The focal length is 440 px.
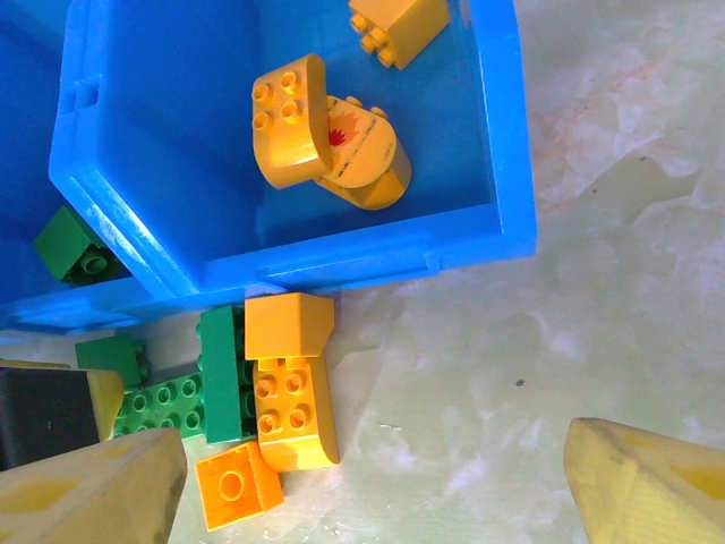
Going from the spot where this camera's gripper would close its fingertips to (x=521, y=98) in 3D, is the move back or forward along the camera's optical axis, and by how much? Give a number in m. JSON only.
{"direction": "forward", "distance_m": 0.031}

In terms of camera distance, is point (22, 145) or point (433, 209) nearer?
point (433, 209)

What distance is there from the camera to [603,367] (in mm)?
186

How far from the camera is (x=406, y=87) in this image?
0.246 meters

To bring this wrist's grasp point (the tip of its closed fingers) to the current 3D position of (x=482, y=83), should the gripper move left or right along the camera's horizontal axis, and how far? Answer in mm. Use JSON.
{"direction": "right", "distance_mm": 31}

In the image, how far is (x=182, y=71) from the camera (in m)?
0.206

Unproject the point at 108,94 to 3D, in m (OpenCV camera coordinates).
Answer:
(-0.095, -0.066, 0.161)

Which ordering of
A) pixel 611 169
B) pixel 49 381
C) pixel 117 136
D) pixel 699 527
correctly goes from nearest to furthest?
pixel 699 527
pixel 117 136
pixel 49 381
pixel 611 169

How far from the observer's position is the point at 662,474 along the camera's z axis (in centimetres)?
6.6

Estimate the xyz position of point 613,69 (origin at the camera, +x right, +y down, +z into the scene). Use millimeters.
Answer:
(121, -99, 213)

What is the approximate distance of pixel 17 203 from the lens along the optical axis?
27.4 centimetres

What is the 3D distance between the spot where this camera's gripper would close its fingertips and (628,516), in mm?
47

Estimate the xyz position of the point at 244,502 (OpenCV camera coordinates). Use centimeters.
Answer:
(-5.6, 10.6, 20.3)

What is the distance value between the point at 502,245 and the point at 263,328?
11.1 cm

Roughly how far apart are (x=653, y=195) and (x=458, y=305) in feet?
0.325

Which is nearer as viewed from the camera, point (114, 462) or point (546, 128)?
point (114, 462)

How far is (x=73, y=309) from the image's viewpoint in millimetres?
219

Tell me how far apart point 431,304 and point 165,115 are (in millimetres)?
147

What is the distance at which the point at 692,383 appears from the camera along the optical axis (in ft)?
0.571

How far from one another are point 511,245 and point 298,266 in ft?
0.280

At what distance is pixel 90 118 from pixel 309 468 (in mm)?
179

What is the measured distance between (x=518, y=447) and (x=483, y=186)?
0.122 meters

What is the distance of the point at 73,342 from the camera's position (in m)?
0.288

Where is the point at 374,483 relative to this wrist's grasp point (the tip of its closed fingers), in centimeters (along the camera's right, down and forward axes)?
(0.2, 6.2, 11.3)

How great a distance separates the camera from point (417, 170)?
0.232 meters

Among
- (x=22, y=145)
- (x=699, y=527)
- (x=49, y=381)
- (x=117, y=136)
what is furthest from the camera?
(x=22, y=145)

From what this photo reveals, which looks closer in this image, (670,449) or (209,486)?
(670,449)
